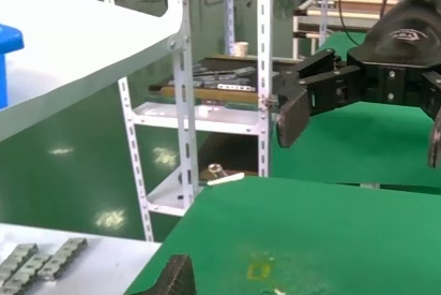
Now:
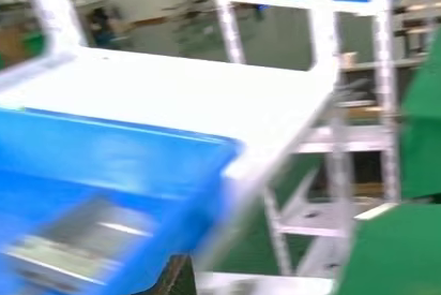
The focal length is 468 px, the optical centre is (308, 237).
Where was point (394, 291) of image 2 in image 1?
[224, 250]
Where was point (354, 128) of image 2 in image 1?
[234, 111]
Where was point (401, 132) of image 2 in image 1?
[273, 117]
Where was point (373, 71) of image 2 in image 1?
[256, 58]
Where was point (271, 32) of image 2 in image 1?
hidden
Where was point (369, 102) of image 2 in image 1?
[250, 88]
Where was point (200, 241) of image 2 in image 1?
out of view
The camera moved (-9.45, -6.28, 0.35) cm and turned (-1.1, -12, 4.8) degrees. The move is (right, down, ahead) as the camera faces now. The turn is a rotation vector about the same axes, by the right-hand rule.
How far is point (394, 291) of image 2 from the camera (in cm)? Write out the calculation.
Same point in image 1: (224, 250)
Lens distortion: small
With the camera's turn undone = (224, 250) rotated by (1.1, 12, -4.8) degrees = (324, 244)
Disparity in x = 324 − 394 = -70 px
Pixels from centre = 324 − 308 = 16 px
Depth = (focal length × move right − pixels from centre × move ahead) / disparity = (468 × (-9.45) − 16 × 0.35) / (-70) = (-4422.6 − 5.6) / (-70) = -4428.2 / (-70) = 63.3 cm
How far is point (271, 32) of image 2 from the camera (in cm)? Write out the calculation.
Same point in image 1: hidden, so can't triangulate
Depth ≈ 395.7 cm
